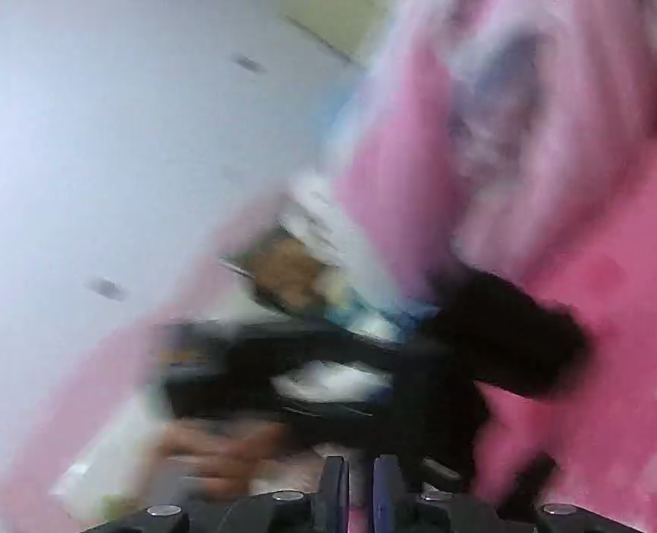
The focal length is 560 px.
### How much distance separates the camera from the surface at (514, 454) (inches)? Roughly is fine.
18in

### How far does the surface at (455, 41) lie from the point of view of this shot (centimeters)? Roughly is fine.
73cm

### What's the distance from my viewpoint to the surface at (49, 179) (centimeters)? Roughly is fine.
167cm

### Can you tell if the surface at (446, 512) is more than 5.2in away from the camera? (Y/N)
N

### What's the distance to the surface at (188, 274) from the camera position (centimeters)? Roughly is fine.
166cm

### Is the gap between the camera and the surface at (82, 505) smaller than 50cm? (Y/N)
N

